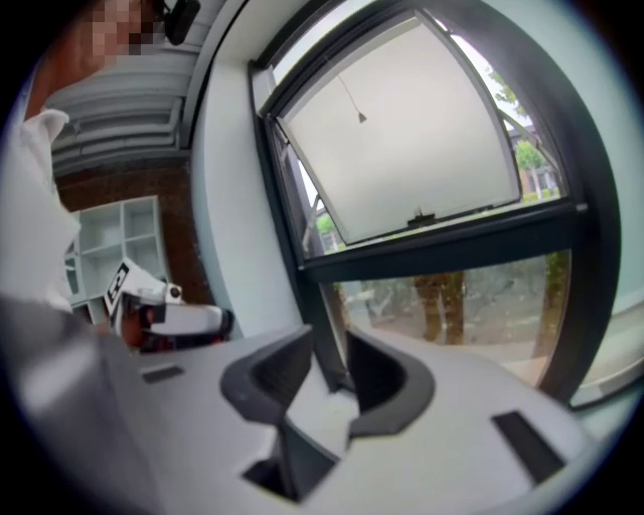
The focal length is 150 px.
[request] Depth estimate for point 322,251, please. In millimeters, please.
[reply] 809 mm
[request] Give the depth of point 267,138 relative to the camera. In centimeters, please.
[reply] 58.4 cm
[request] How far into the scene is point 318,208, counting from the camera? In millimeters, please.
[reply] 734 mm
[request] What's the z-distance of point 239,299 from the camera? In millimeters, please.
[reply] 469 mm
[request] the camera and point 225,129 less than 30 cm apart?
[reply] Nope
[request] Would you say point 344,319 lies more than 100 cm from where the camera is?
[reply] Nope
